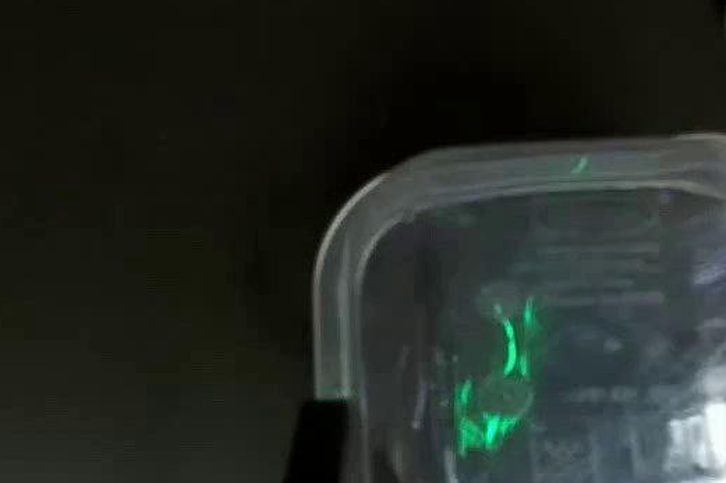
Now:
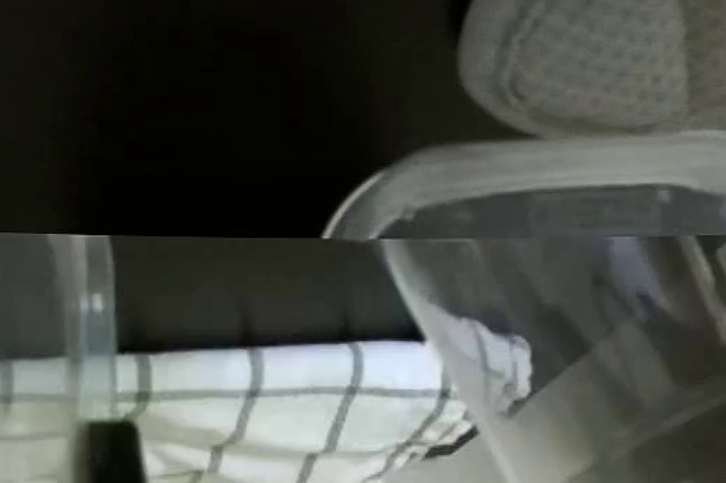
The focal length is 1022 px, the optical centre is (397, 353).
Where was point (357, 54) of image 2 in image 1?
[627, 28]
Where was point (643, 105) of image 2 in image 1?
out of view
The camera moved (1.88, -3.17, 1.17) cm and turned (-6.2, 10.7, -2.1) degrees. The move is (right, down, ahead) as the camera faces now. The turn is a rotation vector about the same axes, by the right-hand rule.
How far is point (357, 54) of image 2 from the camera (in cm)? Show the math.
Same point in image 1: (627, 28)
Lens distortion: small
With the camera's turn undone = (627, 28) rotated by (6.2, -10.7, 2.1) degrees = (451, -83)
Disparity in y = -83 - 54 = -137 px
Pixels from centre = -83 - 353 = -436 px
Depth = (focal length * move down - pixels from centre * move ahead) / disparity = (1022 * (-3.17) - (-436) * 1.17) / (-137) = (-3239.74 - (-510.12)) / (-137) = -2729.62 / (-137) = 19.9 cm
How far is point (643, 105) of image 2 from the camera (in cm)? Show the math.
Same point in image 1: out of view, so can't triangulate
Depth by eye ~ 20.7 cm
